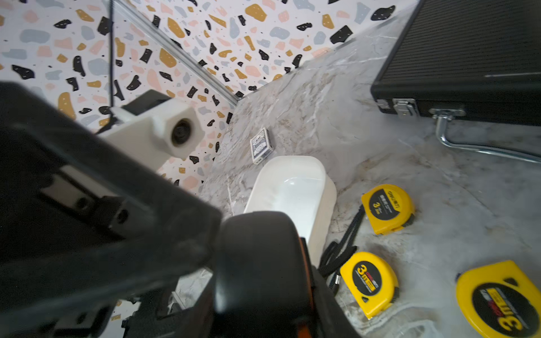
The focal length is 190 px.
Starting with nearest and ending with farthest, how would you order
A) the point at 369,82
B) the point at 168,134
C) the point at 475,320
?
the point at 168,134
the point at 475,320
the point at 369,82

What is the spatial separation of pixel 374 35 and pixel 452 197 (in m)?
0.375

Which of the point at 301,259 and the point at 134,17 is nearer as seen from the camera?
the point at 301,259

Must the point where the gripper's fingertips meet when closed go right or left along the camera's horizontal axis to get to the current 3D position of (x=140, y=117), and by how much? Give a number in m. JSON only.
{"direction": "left", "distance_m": 0.083}

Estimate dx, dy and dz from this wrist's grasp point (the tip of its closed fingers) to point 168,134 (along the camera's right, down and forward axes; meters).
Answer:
(-0.069, -0.072, 0.037)

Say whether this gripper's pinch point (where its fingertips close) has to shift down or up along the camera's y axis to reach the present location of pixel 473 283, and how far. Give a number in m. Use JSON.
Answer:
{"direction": "down", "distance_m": 0.046}

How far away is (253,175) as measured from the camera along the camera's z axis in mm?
536

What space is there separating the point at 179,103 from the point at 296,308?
0.137m

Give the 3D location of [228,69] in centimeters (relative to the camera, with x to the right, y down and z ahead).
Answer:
(-15.2, -36.9, 76.2)

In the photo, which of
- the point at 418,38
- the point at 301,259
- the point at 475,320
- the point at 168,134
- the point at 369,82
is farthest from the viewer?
the point at 369,82

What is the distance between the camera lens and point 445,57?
232 mm

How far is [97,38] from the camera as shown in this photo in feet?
2.000

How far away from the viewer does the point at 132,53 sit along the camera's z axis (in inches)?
26.19

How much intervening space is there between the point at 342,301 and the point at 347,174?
0.289m

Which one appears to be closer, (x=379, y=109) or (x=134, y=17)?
(x=379, y=109)

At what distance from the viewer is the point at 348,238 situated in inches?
11.32

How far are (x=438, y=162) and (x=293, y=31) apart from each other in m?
0.491

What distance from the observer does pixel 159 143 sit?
0.135 m

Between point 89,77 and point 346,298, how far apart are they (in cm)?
86.5

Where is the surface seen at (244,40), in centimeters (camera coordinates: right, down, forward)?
(-7.0, -39.0, 62.4)

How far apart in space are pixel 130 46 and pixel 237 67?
1.215ft

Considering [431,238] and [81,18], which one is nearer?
[431,238]

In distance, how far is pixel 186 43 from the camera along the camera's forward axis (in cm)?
71.2

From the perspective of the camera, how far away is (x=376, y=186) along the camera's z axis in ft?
0.952

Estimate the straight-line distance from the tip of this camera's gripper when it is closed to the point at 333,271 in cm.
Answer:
23.1

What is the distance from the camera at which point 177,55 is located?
0.746 metres

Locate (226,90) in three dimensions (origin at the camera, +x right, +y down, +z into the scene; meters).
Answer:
(-0.183, -0.329, 0.869)
